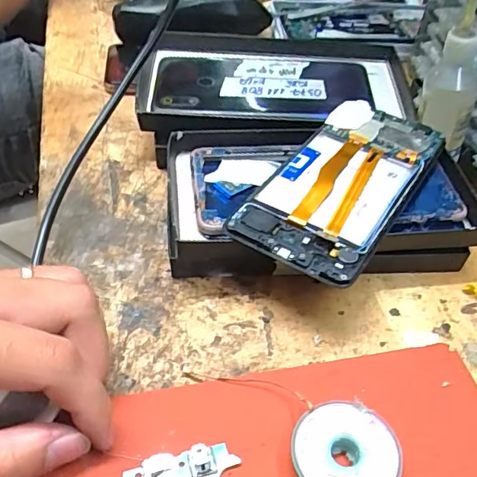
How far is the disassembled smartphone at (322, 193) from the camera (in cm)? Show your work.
Opposite edges: (385, 113), (283, 263)
Actual span parallel to the image plane ≈ 10.3 cm
Span in the image = √((385 - 283)² + (263 - 113)²) = 181 px
Focal length ≈ 500 px
Distance from the camera = focal length × actual span / span in the image = 500 × 10.3 / 181 = 28.5 cm
